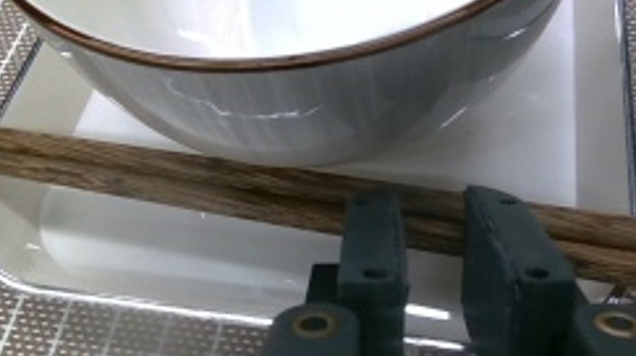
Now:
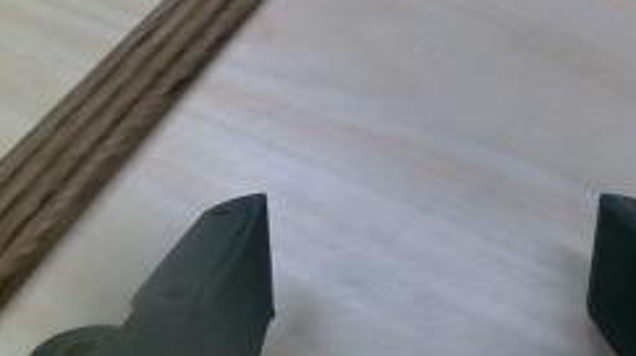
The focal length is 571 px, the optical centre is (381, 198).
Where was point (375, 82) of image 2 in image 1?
out of view
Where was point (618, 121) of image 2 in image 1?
out of view
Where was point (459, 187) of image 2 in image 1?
out of view
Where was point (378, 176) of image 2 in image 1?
out of view
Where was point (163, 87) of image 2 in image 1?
out of view
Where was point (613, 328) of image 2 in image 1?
on the gripper
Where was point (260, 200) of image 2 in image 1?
on the gripper
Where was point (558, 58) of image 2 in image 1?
out of view
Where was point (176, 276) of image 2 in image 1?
on the gripper
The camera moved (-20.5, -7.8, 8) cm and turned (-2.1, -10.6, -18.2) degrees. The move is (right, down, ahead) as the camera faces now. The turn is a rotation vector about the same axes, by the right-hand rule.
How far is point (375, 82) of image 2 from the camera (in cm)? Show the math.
In image 1: out of view, so can't triangulate
Depth by eye ≈ 13.8 cm
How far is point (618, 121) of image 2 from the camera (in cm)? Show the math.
In image 1: out of view, so can't triangulate
Depth by eye ≈ 12.7 cm
